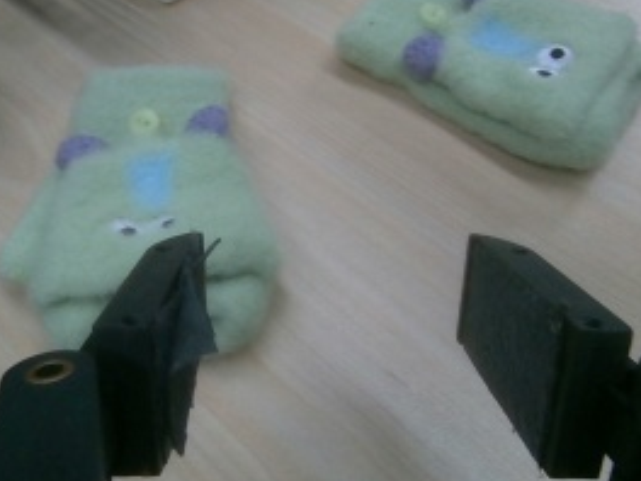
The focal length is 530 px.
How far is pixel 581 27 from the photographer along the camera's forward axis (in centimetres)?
19.7

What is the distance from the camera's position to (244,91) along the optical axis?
0.213 meters

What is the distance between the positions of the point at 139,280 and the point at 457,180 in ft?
0.453

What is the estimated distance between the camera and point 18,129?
0.204 meters

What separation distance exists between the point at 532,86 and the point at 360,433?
128 millimetres

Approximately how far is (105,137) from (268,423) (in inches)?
4.37

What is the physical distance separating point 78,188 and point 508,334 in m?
0.129

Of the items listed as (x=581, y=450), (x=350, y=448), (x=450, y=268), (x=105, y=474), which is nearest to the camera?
(x=105, y=474)

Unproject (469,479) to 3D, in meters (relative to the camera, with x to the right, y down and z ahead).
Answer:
(0.039, 0.063, 0.142)

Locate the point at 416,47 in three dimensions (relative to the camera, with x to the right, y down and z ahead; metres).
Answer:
(0.035, -0.071, 0.197)

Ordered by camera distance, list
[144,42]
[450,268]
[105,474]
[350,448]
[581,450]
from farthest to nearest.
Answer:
1. [144,42]
2. [450,268]
3. [350,448]
4. [581,450]
5. [105,474]

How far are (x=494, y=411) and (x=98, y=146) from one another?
14.7cm

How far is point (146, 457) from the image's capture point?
0.224ft

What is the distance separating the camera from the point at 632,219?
0.599ft

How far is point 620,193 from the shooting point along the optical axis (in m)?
0.188

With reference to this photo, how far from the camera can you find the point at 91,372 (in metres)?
0.063

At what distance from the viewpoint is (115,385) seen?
0.219 feet

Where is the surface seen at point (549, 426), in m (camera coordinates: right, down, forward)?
(0.031, 0.026, 0.075)

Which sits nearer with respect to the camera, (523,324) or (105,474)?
(105,474)

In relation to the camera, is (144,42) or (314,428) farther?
(144,42)

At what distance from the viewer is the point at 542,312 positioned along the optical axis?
0.077m

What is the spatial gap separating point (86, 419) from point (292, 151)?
0.499 ft

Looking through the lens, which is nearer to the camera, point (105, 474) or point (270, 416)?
point (105, 474)
